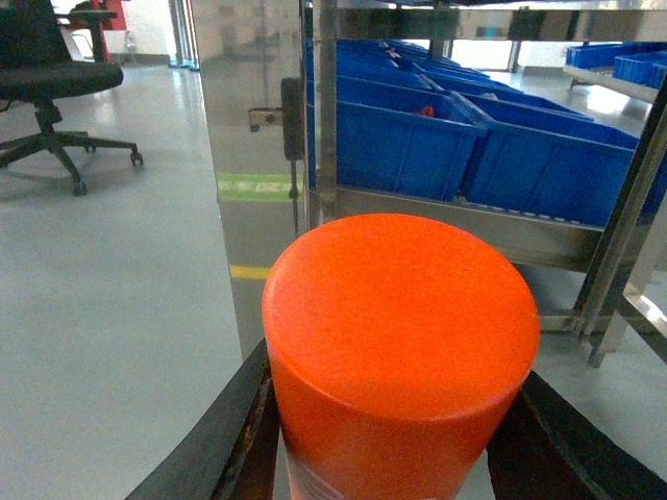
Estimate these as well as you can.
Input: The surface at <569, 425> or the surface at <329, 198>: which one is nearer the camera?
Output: When the surface at <569, 425> and the surface at <329, 198> are compared by distance to the camera, the closer is the surface at <569, 425>.
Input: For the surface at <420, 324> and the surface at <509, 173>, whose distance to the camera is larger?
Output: Given the surface at <420, 324> and the surface at <509, 173>, the farther one from the lens is the surface at <509, 173>.
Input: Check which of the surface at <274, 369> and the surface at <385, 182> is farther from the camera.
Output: For the surface at <274, 369> versus the surface at <385, 182>, the deeper object is the surface at <385, 182>.
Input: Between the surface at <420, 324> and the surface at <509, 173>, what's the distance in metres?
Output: From the surface at <420, 324> to the surface at <509, 173> it is 0.86 m.
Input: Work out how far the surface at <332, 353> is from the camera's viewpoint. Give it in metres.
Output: The camera depth at the surface at <332, 353> is 0.06 m.
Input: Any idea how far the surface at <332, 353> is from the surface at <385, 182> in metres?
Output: The surface at <385, 182> lies at a distance from the surface at <332, 353> of about 0.81 m.
